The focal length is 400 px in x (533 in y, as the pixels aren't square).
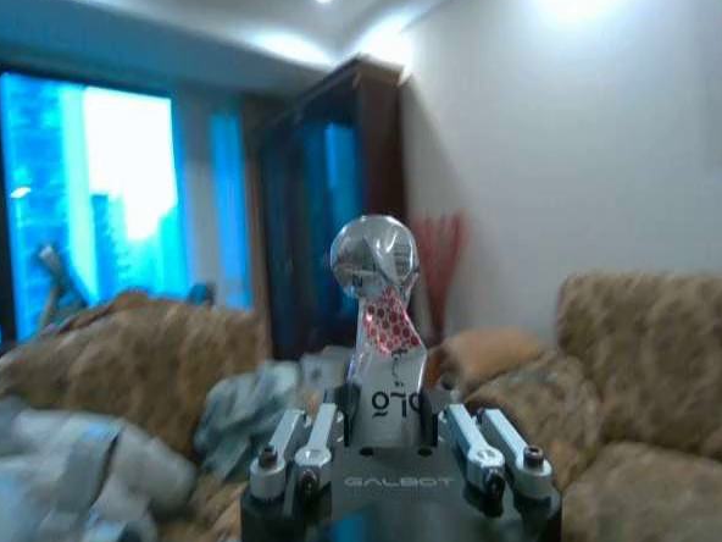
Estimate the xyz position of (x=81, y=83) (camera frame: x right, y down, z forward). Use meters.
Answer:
(-2.231, -1.118, 3.173)

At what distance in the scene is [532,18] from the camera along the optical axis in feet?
7.00

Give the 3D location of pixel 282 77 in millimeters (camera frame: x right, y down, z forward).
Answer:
(-690, -1272, 3488)

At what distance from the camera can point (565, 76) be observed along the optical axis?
202.6cm

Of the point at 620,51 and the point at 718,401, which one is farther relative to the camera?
the point at 620,51

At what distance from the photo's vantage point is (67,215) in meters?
3.11

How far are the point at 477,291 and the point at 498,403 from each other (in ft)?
3.76

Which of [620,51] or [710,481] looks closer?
[710,481]

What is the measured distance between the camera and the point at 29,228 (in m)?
2.97

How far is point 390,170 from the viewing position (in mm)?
2772

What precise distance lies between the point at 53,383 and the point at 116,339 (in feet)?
0.69

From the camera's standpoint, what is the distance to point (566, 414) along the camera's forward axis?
1518 mm

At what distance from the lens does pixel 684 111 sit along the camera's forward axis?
1.68 meters

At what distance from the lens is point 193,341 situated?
1.68 metres

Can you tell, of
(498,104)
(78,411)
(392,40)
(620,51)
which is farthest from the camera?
(392,40)

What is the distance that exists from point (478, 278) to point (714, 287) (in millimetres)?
1187

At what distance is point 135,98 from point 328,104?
1788 millimetres

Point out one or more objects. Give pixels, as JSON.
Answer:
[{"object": "can", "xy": [379, 341]}]
